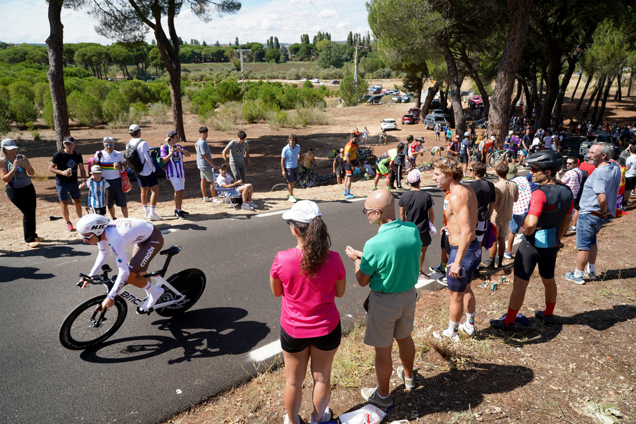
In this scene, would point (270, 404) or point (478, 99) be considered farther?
point (478, 99)

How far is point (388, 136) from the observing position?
1181 inches

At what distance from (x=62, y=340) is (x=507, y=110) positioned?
18623mm

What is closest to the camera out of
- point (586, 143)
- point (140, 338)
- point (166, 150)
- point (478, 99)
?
point (140, 338)

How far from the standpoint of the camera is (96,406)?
3572mm

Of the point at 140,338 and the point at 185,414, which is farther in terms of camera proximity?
the point at 140,338

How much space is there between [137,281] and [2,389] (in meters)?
1.48

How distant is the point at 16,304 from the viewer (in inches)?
203

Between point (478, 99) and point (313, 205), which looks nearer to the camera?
point (313, 205)

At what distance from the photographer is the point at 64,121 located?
1496 centimetres

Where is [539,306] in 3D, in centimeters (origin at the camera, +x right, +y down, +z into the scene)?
(271, 116, 482)

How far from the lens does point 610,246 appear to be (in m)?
6.71

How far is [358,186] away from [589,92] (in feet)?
213

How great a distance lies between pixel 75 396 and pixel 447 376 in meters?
3.48

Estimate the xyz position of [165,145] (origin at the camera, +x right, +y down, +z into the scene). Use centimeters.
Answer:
(-334, -146, 859)

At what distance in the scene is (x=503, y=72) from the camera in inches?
680

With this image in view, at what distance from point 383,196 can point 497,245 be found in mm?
4321

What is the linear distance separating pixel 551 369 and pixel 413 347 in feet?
4.71

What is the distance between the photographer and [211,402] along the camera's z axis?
3.72m

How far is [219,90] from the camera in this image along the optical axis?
44.1m

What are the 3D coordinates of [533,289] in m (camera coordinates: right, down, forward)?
(2.91, 1.05, 5.30)

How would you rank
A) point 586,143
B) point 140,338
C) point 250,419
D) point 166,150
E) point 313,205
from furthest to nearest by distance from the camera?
point 586,143, point 166,150, point 140,338, point 250,419, point 313,205

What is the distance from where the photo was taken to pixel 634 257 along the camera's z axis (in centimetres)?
609
